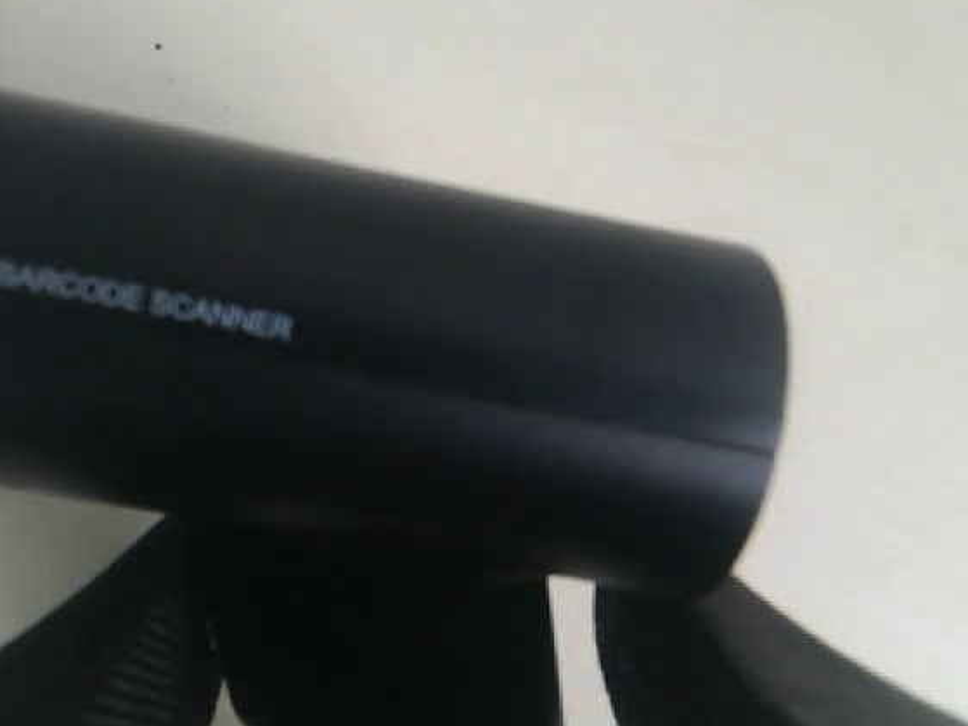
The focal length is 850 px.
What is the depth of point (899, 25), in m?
0.211
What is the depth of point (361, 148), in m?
0.194
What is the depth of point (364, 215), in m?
0.078
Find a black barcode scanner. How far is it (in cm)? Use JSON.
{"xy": [120, 311], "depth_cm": 7.3}
